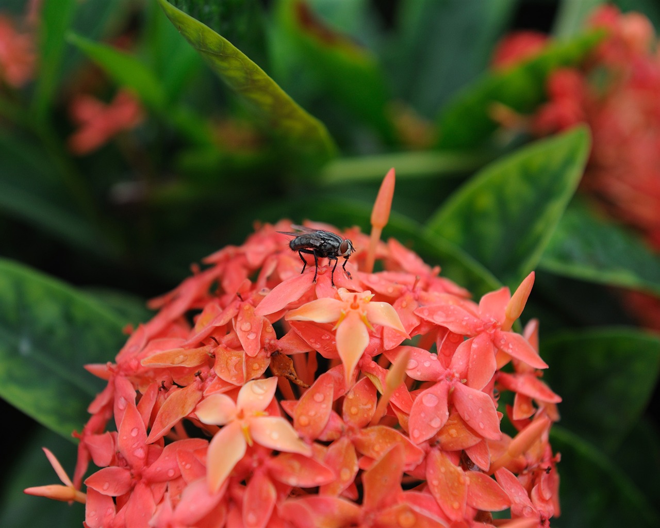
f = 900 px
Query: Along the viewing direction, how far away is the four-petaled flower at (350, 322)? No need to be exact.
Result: About 12 cm.
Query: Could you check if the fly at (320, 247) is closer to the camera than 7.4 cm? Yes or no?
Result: No.
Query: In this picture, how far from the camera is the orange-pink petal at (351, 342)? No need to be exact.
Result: About 12 cm.
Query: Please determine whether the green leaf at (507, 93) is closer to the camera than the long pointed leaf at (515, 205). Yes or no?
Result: No.
